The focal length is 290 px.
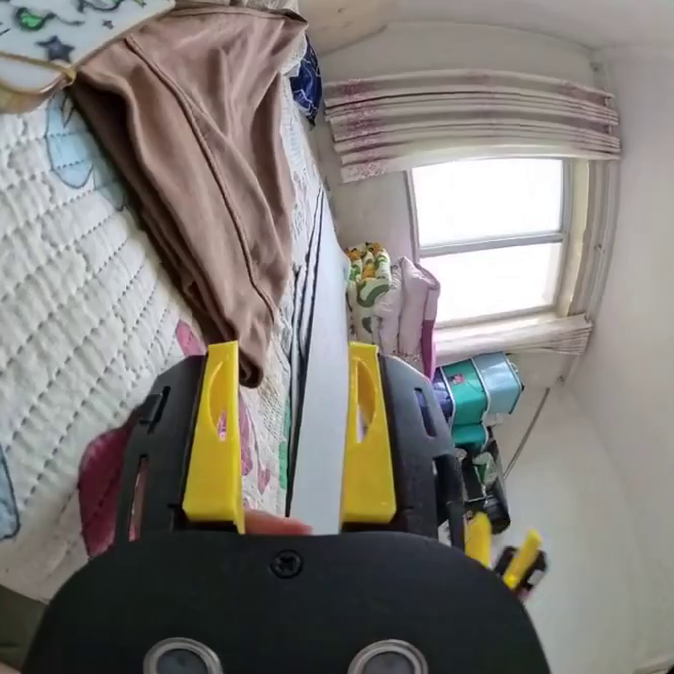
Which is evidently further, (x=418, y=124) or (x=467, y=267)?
(x=467, y=267)

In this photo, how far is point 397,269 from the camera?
2.050 metres

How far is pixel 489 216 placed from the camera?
2.599 metres

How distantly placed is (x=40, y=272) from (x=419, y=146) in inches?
96.42

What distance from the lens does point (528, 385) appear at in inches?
138.60

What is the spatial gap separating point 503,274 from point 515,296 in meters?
0.382

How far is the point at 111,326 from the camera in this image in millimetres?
86

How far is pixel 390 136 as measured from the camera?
185.2cm

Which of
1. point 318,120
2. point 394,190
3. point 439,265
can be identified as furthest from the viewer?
point 439,265

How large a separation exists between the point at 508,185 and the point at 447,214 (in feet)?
2.428

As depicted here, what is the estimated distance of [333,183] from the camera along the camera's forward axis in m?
2.137

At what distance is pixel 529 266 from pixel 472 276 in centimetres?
77.1

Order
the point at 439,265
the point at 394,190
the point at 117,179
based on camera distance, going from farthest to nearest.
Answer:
the point at 439,265
the point at 394,190
the point at 117,179

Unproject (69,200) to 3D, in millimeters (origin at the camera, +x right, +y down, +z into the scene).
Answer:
(-95, -51, 68)

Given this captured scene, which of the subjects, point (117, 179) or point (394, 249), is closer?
point (117, 179)

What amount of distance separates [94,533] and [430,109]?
2551 mm

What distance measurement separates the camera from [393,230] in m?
2.452

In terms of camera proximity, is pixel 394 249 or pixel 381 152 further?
pixel 394 249

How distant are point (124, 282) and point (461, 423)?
325.8 centimetres

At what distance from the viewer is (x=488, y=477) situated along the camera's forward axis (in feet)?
8.496

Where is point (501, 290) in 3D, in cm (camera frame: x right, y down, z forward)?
(193.2, -52.9, 308.9)

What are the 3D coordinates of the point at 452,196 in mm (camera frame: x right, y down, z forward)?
(1138, -1320, 2472)

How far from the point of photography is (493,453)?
2.958 meters
